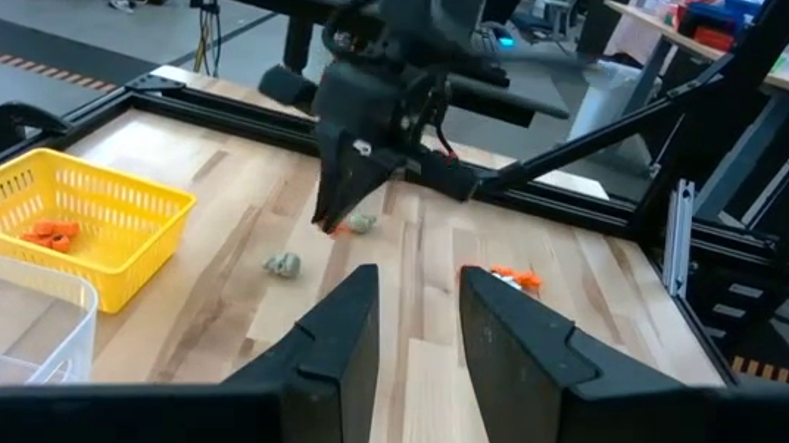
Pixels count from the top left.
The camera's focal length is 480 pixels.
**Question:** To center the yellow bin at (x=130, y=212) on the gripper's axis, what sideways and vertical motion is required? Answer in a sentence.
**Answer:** The in-plane displacement from the gripper axis to the yellow bin at (x=130, y=212) amounts to 23.3 centimeters left and 9.7 centimeters down.

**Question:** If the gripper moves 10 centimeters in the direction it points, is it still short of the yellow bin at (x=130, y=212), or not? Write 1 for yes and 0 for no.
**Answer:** 1

